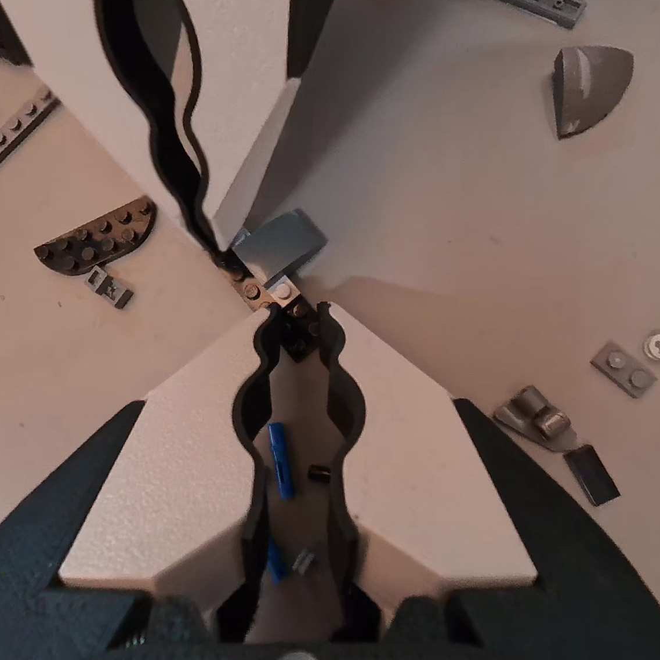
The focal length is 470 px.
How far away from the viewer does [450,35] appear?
169 millimetres

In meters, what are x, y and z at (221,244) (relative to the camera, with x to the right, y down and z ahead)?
(-0.034, -0.026, 0.145)

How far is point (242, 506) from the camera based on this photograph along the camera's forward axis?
0.07 m

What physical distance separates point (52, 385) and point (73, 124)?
3.90 inches

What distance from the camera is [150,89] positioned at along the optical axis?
110mm

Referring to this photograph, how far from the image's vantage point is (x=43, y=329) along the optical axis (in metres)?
0.16

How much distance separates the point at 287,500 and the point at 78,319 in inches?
3.87

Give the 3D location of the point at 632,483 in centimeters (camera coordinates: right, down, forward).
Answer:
(8.8, 4.5, 14.0)

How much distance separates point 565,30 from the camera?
0.17m

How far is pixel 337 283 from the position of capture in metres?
0.16

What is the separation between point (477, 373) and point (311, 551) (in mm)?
76

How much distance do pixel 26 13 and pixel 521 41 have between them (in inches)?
5.79

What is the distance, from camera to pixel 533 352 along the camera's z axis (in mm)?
149

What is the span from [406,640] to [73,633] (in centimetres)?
4.0

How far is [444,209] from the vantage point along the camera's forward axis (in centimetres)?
15.9

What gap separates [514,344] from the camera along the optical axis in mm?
150

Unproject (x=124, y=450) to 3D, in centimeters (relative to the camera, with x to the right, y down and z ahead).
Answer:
(-3.6, 2.2, 7.9)
